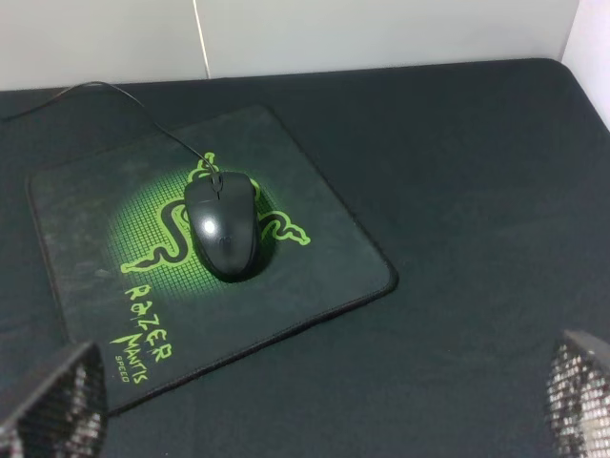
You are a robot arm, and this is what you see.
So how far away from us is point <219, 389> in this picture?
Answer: 390 millimeters
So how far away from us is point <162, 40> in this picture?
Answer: 605 millimeters
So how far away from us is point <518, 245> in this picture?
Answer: 463 millimeters
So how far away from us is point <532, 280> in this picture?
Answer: 440 millimeters
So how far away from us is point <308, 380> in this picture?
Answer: 392 millimeters
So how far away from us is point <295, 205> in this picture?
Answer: 498 millimeters
